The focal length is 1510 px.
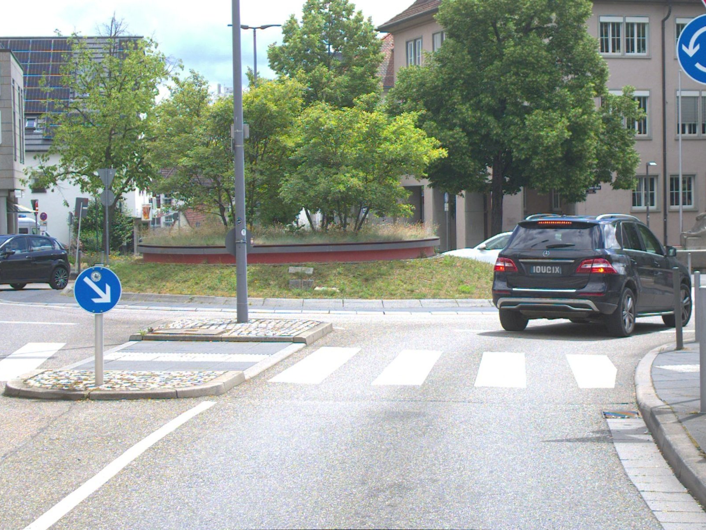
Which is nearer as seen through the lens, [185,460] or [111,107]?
[185,460]

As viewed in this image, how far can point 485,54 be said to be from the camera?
5716cm

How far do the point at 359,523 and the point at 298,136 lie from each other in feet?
85.2

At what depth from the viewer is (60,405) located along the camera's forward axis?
1269cm

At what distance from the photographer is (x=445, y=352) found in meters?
18.7

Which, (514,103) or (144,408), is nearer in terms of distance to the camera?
(144,408)

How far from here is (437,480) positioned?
9.36 meters

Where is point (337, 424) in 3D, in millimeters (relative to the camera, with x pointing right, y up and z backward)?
(-119, -1252, -11940)

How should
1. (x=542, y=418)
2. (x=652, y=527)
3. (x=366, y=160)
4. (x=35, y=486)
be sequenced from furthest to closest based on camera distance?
(x=366, y=160) > (x=542, y=418) > (x=35, y=486) > (x=652, y=527)

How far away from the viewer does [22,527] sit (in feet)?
25.8

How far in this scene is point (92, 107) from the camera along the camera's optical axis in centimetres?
6199

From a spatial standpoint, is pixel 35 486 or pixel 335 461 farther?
pixel 335 461

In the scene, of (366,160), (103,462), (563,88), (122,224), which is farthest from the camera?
(122,224)

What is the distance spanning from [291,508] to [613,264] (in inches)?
528

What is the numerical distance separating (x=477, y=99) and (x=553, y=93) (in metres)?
4.06

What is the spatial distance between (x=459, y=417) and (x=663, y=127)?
5747 cm

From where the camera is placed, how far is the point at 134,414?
478 inches

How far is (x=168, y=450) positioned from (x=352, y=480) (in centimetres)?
167

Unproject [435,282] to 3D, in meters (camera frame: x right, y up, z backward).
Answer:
(1.71, -0.36, -31.19)

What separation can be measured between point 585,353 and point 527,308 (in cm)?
251

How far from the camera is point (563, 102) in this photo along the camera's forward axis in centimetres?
5601

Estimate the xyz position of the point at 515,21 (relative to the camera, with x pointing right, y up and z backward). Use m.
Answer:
(6.26, 9.32, -58.21)

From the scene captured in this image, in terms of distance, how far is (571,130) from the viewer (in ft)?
175
